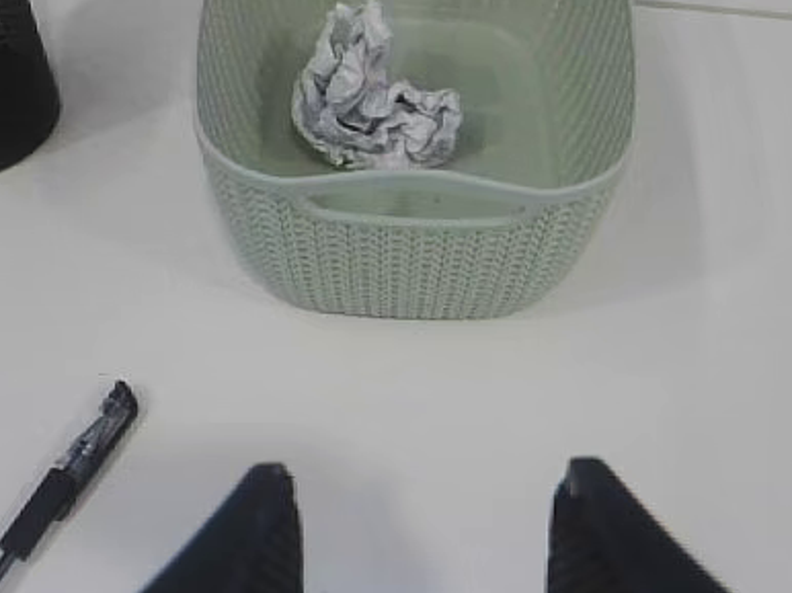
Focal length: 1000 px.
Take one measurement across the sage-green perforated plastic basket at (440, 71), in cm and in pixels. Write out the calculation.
Actual size: about 15.4 cm
Edges: (198, 71), (632, 71)
Size in pixels = 632 - 198 = 434 px
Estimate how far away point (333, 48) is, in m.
0.407
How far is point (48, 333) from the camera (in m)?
0.382
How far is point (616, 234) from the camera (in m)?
0.424
